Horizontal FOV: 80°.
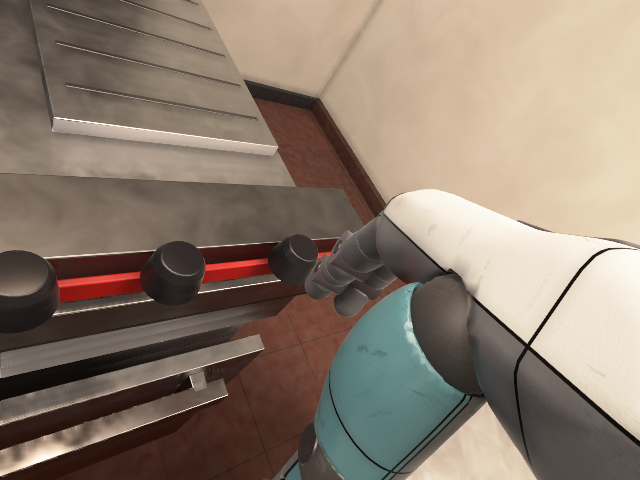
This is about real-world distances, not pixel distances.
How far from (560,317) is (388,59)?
8.417ft

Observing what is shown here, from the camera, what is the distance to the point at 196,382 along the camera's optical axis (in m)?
0.597

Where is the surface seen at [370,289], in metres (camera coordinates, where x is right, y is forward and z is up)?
(0.033, 0.248, -0.032)

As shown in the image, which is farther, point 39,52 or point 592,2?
point 592,2

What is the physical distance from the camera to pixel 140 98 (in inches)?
21.78

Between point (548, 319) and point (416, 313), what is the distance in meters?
0.031

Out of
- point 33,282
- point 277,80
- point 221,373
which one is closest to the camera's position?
point 33,282

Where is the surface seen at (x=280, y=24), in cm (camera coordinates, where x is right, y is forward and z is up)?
(-22.9, 222.5, 124.8)

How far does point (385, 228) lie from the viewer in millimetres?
145

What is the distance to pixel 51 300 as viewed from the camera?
242 millimetres

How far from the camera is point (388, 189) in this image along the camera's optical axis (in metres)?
2.403

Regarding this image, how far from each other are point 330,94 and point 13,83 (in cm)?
244.7

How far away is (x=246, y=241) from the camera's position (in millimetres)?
374

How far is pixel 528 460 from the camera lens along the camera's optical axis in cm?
7.4

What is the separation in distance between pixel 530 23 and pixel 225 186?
195.2 centimetres

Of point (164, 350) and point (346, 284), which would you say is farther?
point (164, 350)

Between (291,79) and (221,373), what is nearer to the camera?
(221,373)

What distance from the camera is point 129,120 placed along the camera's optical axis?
1.711ft

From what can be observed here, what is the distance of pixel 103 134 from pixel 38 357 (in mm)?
282

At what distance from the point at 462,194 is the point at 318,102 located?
51.09 inches

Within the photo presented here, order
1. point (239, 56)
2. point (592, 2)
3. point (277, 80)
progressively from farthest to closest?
point (277, 80), point (239, 56), point (592, 2)

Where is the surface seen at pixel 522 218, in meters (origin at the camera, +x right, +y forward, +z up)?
(0.962, 1.825, 0.102)

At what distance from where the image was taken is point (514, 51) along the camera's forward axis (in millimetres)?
1811
